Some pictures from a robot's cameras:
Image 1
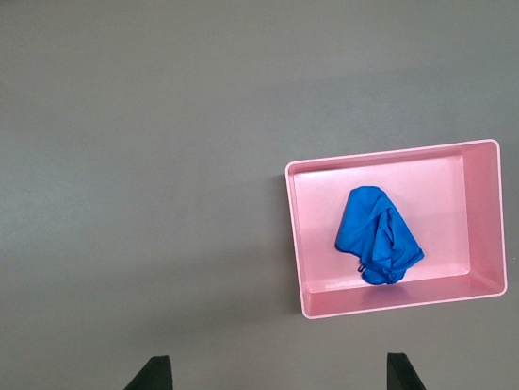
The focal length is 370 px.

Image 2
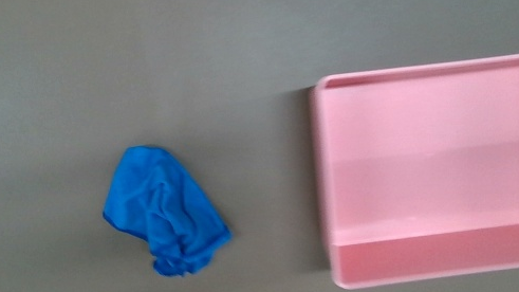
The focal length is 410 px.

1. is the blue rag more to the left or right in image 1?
Right
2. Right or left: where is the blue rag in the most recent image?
Left
